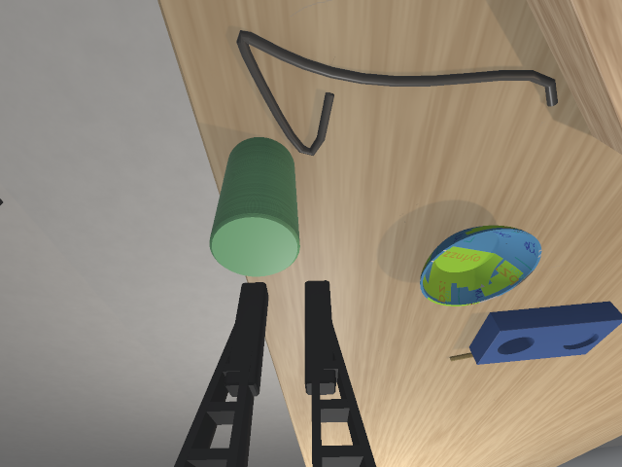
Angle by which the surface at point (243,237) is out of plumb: 90°
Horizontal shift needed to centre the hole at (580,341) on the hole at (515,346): 0.09 meters
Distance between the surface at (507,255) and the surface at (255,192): 0.27 meters
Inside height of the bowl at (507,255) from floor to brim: 0.03 meters
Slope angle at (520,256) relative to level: 51°
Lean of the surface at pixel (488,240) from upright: 90°
